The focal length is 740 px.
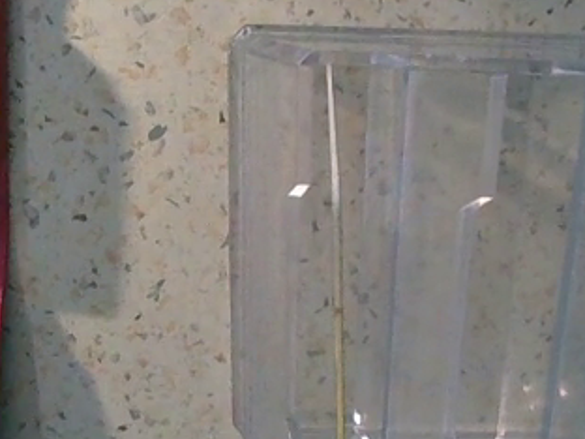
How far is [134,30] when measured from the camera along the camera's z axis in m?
0.171

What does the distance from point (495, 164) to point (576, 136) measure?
0.067 feet

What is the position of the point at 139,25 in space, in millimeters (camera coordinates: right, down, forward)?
(-35, -45, 171)

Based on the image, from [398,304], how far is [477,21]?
0.072m

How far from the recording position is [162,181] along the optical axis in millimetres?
181

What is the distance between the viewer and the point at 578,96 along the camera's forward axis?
169 millimetres

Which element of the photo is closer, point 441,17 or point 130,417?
point 441,17

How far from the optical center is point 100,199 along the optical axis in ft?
0.602

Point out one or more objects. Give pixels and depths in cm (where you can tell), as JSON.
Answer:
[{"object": "thin credit card", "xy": [342, 274], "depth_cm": 18.1}, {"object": "clear plastic tray", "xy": [576, 331]}]

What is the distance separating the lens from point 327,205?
0.179 metres

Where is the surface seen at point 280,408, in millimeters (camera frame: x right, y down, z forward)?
(-3, 50, 197)

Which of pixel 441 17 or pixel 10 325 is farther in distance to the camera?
pixel 10 325

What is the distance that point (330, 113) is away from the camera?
6.72 inches

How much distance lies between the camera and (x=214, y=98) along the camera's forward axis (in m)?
0.175

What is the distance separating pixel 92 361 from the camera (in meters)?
0.196

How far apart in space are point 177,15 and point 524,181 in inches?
3.58
